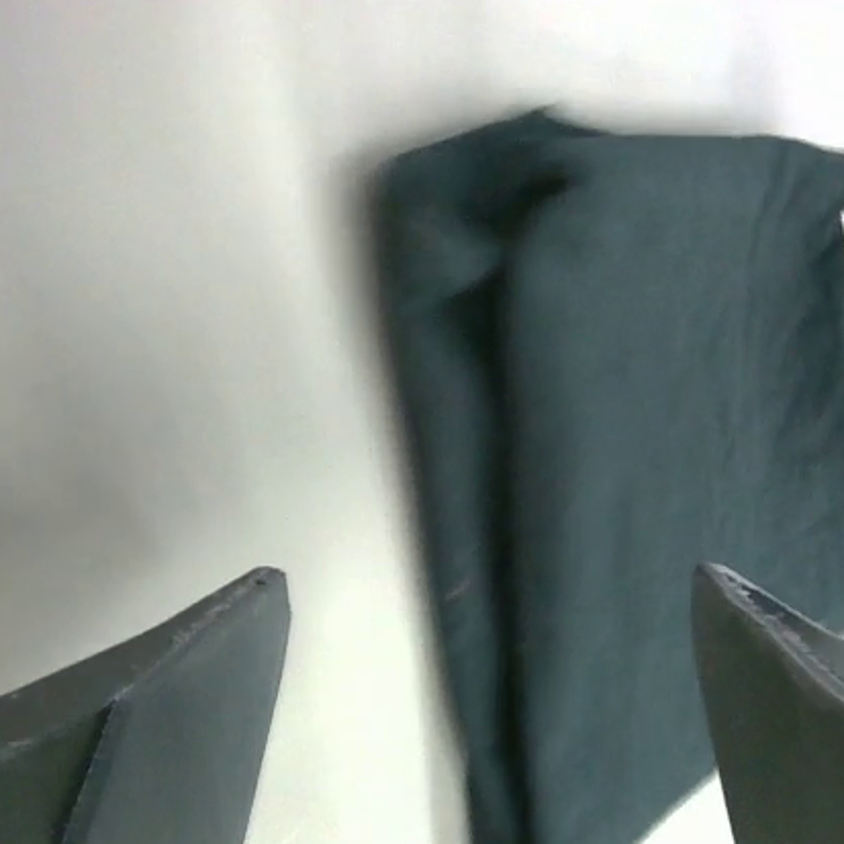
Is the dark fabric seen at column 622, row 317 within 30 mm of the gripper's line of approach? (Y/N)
N
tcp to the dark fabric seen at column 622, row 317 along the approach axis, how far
around 124 mm
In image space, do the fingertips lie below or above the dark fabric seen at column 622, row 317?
below
